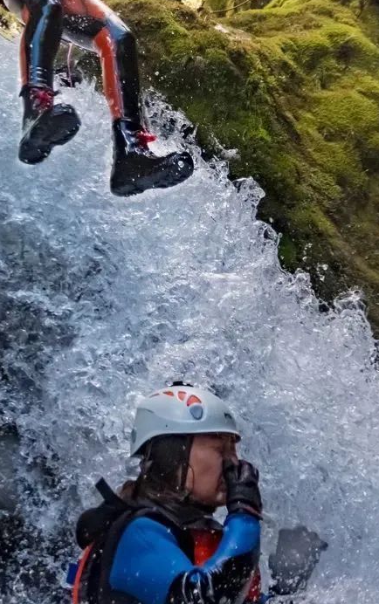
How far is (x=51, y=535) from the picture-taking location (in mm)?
4913

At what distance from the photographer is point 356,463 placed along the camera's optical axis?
18.5 feet

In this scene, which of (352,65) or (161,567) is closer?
(161,567)

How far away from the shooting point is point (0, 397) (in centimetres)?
514

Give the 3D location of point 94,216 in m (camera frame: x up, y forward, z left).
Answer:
(0.56, 6.09, 0.63)

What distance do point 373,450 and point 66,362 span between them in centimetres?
194

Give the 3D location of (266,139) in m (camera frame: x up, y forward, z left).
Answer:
(1.25, 7.04, -0.59)

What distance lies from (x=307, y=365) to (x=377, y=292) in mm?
1001

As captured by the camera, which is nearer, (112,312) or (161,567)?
(161,567)

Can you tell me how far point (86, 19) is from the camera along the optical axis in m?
5.33

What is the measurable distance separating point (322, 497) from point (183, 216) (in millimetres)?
2134

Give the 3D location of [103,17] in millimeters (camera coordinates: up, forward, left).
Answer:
(1651, 5293, 500)

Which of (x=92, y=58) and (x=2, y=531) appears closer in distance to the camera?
(x=2, y=531)

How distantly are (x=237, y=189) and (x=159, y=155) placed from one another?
1532mm

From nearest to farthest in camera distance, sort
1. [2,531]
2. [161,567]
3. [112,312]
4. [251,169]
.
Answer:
[161,567]
[2,531]
[112,312]
[251,169]

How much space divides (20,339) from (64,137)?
1236mm

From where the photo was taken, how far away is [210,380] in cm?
576

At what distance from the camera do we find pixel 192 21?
7.34 m

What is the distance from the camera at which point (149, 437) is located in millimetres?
3622

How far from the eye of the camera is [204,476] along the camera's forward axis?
11.6ft

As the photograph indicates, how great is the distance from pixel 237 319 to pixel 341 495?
4.25ft

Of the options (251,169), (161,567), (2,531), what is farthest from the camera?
(251,169)

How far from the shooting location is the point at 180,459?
3.55 metres
